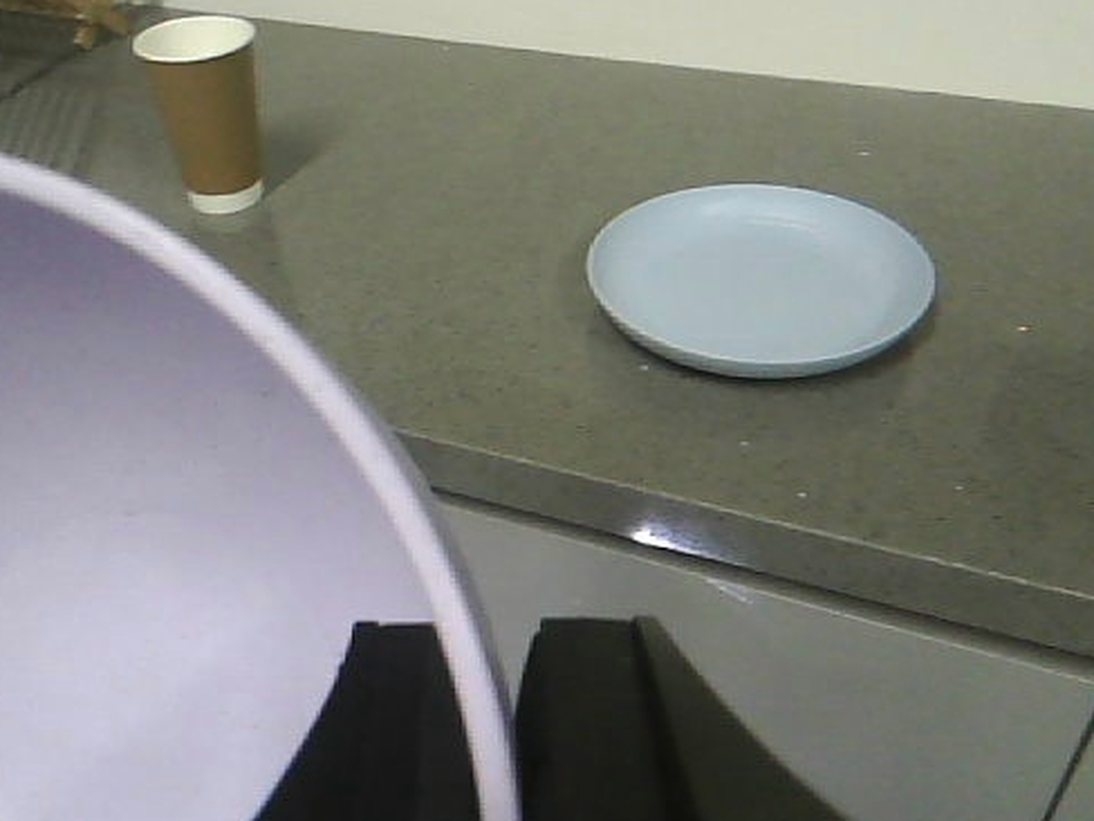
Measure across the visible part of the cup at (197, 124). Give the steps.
True span: about 14.8 cm
Endpoints: (192, 16), (202, 211)
Span in the image = sqrt((202 - 192)^2 + (211 - 16)^2) = 195 px
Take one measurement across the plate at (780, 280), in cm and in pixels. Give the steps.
True span: about 22.2 cm
Endpoints: (590, 280), (933, 280)
Span in the image = 933 - 590 = 343 px
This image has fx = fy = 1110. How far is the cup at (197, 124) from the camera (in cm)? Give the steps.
Depth = focal length * true span / span in the image = 1110 * 14.8 / 195 = 84.2 cm
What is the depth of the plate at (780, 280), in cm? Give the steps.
Depth = focal length * true span / span in the image = 1110 * 22.2 / 343 = 71.8 cm
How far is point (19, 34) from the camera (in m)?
1.24
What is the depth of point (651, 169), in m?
0.92
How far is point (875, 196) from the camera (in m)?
0.86
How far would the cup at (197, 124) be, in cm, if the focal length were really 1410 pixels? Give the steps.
Depth = focal length * true span / span in the image = 1410 * 14.8 / 195 = 107.0 cm
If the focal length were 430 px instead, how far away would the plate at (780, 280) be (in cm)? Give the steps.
Depth = focal length * true span / span in the image = 430 * 22.2 / 343 = 27.8 cm
